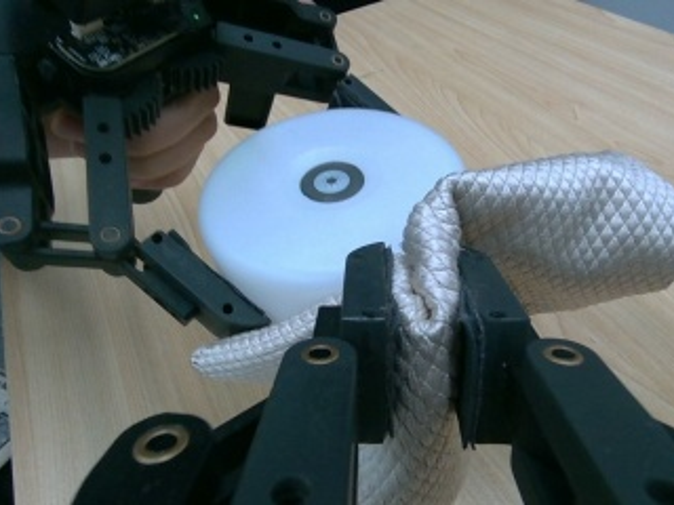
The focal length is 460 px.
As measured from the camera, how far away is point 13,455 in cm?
22.0

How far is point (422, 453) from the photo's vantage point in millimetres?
84

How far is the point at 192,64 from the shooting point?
0.156m

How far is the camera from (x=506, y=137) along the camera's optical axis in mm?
336

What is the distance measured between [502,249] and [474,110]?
0.967 feet

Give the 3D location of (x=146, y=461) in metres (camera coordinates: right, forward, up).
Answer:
(-0.022, 0.055, -0.025)

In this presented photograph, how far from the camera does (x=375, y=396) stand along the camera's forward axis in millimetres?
76

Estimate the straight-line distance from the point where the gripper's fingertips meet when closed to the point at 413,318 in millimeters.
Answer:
30

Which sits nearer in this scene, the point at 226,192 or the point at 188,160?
the point at 226,192

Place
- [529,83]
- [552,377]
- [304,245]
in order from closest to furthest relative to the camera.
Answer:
1. [552,377]
2. [304,245]
3. [529,83]

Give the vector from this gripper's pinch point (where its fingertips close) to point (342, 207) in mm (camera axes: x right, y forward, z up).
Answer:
(-16, 20, 21)

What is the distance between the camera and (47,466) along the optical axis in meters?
0.214

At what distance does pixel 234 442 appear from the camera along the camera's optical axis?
0.065 m

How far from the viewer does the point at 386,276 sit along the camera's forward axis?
3.50 inches

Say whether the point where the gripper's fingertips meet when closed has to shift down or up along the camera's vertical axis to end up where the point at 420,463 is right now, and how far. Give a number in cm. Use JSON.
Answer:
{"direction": "down", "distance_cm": 3.1}

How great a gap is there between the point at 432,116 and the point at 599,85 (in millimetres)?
148

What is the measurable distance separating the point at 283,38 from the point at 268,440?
0.151 meters

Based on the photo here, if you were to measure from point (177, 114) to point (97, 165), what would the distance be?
50 millimetres

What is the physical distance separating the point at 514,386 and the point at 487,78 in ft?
1.264

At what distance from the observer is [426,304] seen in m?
0.085

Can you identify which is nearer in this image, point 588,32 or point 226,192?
point 226,192

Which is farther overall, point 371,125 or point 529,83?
point 529,83

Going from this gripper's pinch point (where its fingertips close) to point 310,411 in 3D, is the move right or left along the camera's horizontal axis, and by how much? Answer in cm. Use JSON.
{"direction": "left", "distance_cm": 2.1}

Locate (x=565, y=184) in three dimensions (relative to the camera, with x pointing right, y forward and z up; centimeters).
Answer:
(4.9, 9.4, 1.5)

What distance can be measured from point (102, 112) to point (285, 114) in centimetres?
27.2

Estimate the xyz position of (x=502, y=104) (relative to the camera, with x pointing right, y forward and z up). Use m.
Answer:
(0.137, 0.368, 0.123)

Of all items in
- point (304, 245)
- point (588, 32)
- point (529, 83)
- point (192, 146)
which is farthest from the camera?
point (588, 32)
